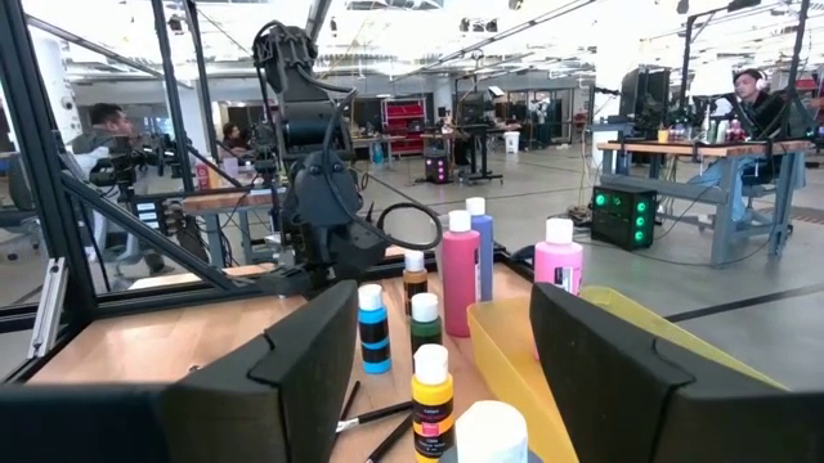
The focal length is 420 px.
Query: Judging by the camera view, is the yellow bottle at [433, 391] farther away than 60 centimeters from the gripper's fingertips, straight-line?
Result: no
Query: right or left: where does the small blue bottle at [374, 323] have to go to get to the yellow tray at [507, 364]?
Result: right
